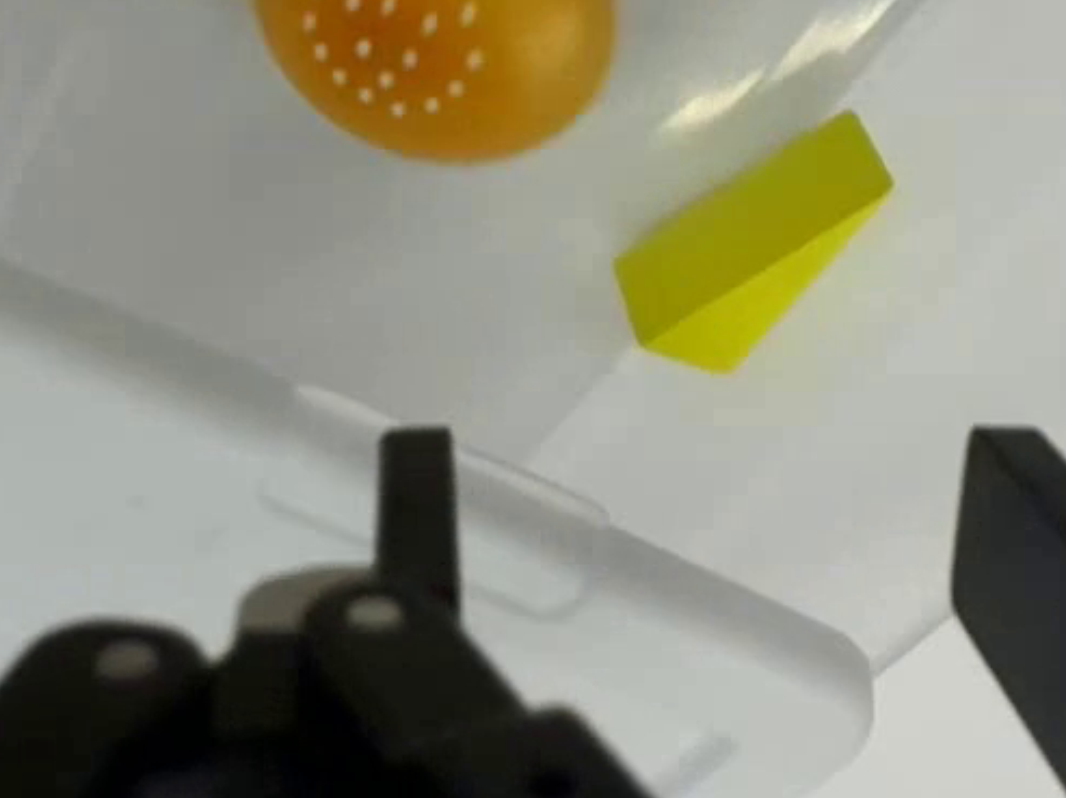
From one end to the other, the yellow block located at (x=723, y=267) is roughly 6.8 cm.
Side to side, the width of the yellow block located at (x=723, y=267) is about 3.0 cm.
From where the picture was taken, the yellow block located at (x=723, y=267) is about 36.5 cm away.
